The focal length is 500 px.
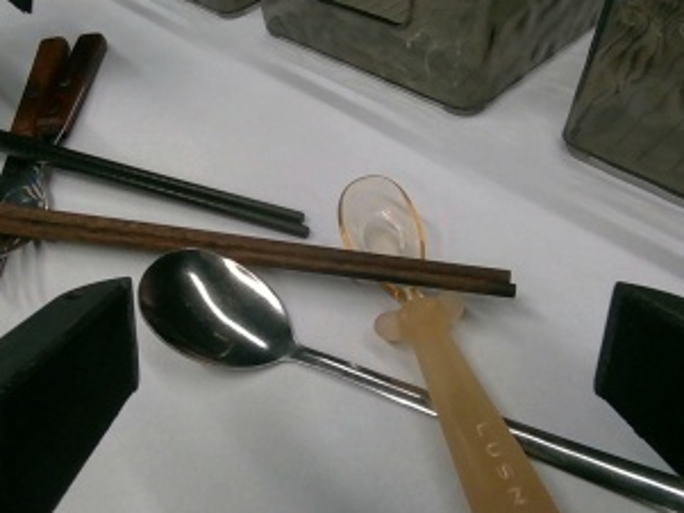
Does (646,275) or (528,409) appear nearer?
(528,409)

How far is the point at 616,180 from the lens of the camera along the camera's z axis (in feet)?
0.613

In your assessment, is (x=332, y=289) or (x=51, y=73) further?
(x=51, y=73)

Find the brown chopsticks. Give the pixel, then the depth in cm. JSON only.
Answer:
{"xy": [198, 239], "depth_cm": 17.1}

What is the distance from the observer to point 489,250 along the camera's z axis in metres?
0.171

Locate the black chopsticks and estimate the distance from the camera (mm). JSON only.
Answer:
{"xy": [96, 166], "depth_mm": 213}

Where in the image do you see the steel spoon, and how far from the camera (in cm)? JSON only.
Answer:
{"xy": [221, 312], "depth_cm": 14.9}

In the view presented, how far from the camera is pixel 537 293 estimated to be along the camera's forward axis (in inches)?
6.23

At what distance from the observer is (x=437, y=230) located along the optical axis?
179 mm

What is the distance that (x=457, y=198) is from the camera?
188 millimetres

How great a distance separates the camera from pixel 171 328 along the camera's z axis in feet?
0.475

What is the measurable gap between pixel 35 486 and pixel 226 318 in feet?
0.301

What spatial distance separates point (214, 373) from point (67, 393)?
8.7 centimetres

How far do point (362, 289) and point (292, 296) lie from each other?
0.078 feet

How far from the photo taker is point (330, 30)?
0.815 ft

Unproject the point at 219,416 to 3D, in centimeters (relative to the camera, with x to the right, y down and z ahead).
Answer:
(-3.6, 4.6, 14.1)

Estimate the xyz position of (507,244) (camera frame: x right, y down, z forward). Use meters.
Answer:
(0.056, -0.004, 0.172)

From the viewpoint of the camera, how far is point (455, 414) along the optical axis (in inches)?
4.87

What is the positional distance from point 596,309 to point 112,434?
0.487ft

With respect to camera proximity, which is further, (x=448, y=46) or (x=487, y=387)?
(x=448, y=46)

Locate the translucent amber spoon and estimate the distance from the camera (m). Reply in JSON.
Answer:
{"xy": [426, 328], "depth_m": 0.142}
